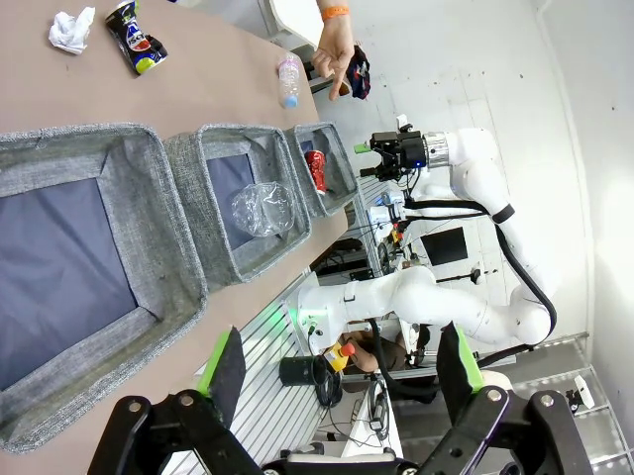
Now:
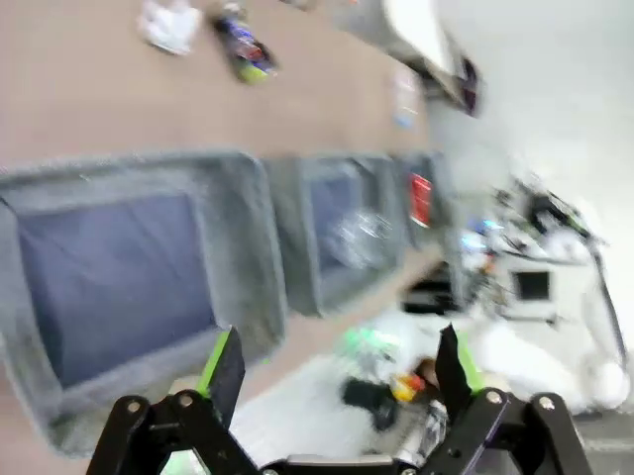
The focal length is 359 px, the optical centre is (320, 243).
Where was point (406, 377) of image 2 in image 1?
[338, 347]
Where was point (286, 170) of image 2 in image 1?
[183, 145]
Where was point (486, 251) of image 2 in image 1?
[392, 220]
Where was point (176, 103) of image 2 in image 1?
[75, 96]
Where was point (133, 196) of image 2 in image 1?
[43, 184]
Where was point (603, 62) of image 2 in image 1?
[488, 27]
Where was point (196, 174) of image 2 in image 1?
[99, 159]
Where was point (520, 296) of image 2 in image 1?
[437, 260]
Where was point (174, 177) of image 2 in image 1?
[80, 163]
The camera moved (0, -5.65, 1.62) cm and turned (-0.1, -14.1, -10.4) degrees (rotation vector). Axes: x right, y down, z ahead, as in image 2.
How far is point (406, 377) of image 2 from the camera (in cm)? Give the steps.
In image 1: (338, 347)
Lens distortion: too large to triangulate
Estimated depth ≈ 104.5 cm
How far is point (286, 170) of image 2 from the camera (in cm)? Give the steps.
In image 1: (183, 145)
Lens distortion: too large to triangulate
Estimated depth ≈ 44.0 cm
